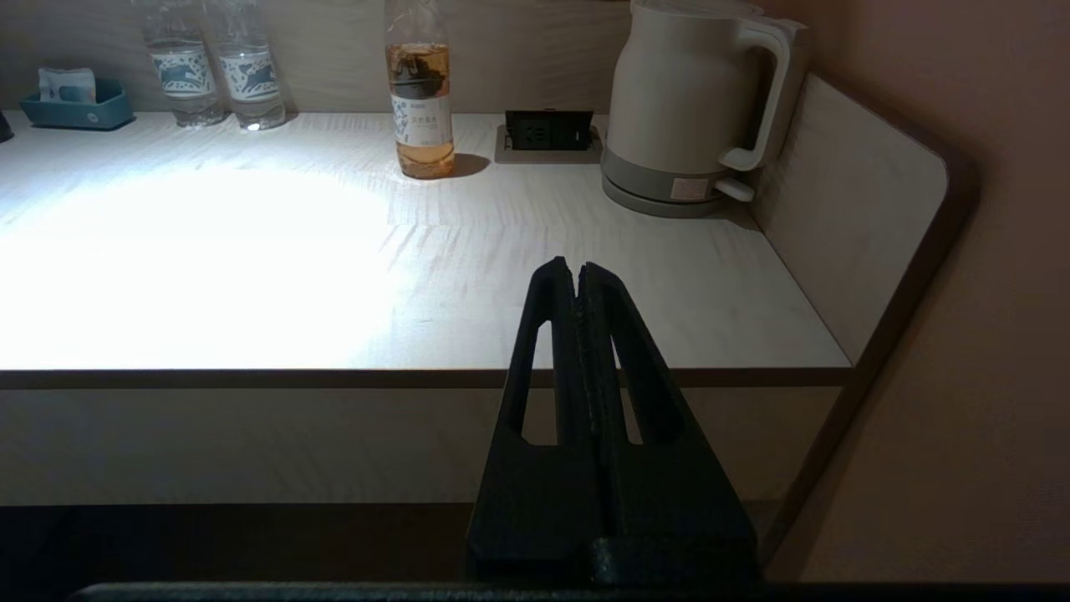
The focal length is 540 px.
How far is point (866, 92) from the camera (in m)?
0.402
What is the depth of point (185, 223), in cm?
53.0
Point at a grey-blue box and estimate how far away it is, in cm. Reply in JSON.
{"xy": [84, 115], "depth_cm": 70.4}
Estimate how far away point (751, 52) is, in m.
0.473
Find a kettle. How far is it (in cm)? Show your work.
Location: (689, 69)
Endpoints: (612, 87), (786, 129)
Apparent size = √((786 - 612)² + (129 - 87)²) = 179 px
Physical size ≈ 17.1 cm
Depth = focal length · physical size / apparent size = 540 · 17.1 / 179 = 51.6 cm
